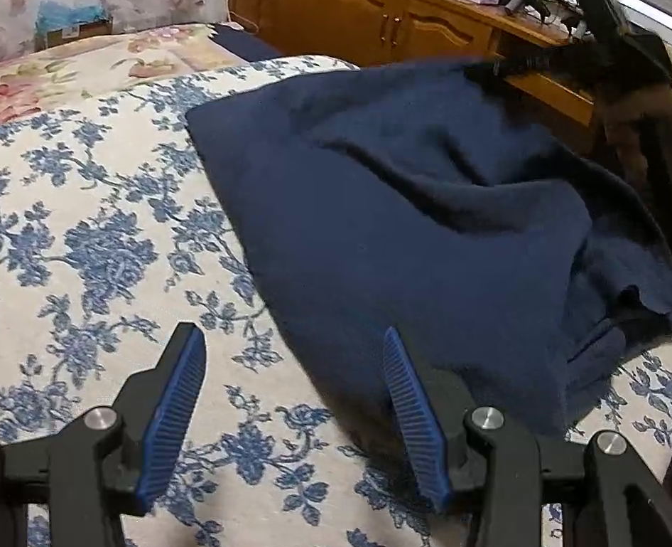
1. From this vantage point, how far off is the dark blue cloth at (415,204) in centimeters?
25.6 cm
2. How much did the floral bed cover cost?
Can't tell from the photo.
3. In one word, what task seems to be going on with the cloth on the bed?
Folding
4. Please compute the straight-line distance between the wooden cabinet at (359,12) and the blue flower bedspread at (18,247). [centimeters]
163.5 cm
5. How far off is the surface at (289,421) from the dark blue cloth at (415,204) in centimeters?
14.8 cm
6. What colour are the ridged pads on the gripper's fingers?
Blue.
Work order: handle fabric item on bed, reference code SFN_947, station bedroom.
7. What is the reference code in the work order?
The reference code is SFN_947.
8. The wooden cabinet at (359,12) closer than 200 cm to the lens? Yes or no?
yes
